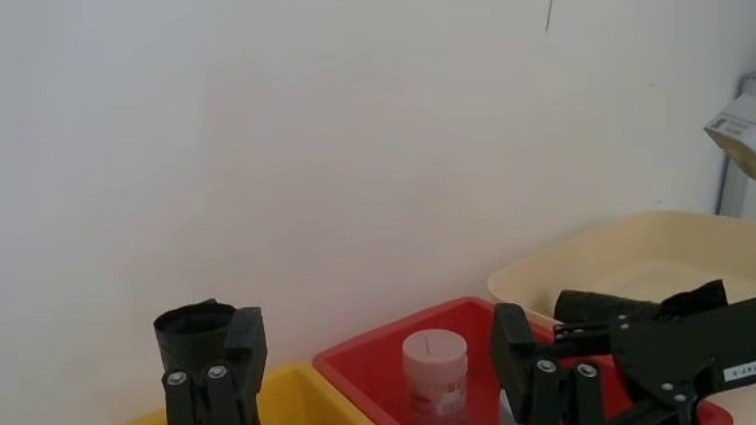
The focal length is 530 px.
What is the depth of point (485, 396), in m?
0.502
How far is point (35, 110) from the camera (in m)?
0.316
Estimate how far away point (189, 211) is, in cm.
38.6
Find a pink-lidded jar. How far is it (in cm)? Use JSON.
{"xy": [434, 351], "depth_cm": 41.6}
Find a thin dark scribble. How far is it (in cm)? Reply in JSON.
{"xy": [547, 15], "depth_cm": 52.8}
